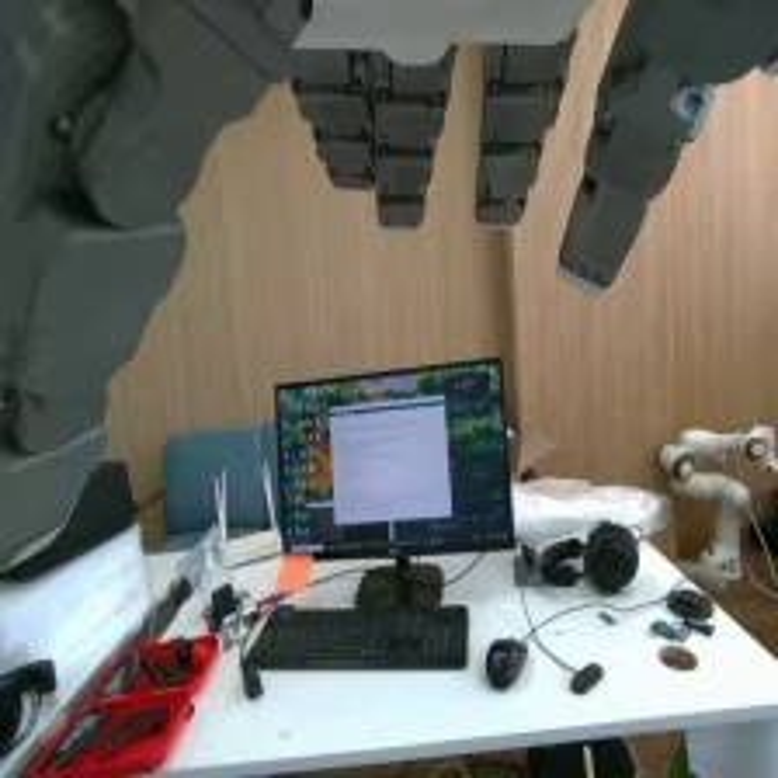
Give your best guess for how wide the monitor at x=404, y=467 is. Report lengths in cm. Answer: 52.7 centimetres.
Find the distance between the monitor at x=404, y=467 and the camera. Report lengths in cm. Answer: 109.2 centimetres.
